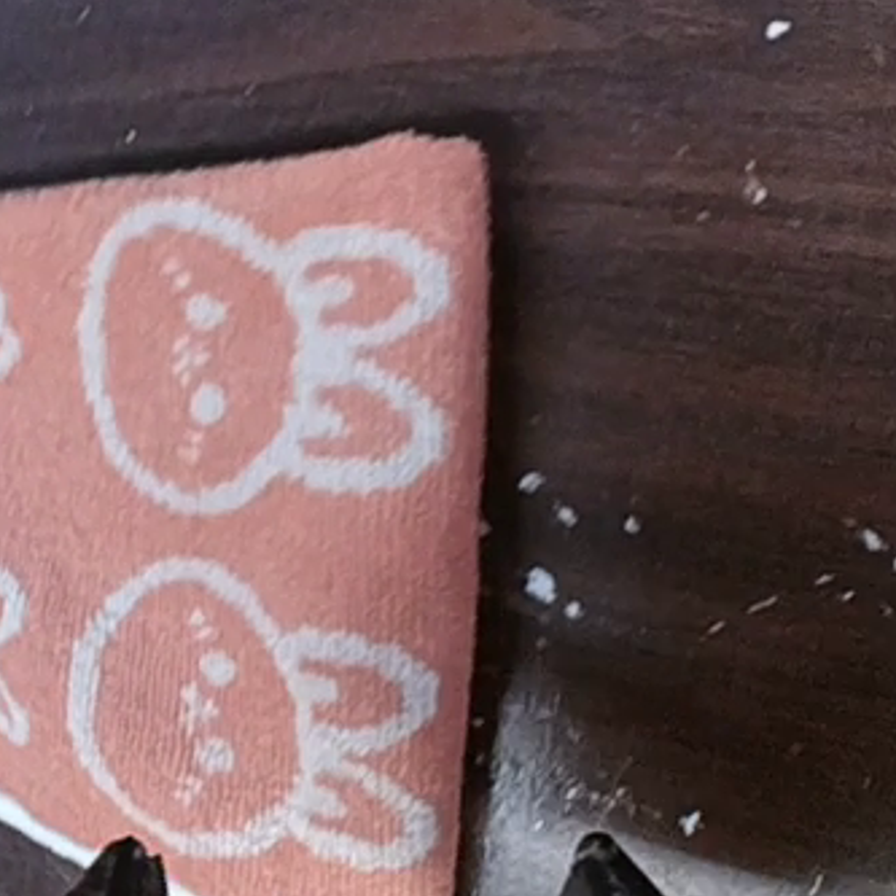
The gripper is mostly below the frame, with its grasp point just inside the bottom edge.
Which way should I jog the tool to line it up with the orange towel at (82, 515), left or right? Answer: left
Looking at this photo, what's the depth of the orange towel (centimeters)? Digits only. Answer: 15.4
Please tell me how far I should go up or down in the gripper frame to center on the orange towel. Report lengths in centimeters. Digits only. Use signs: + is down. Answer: -0.6
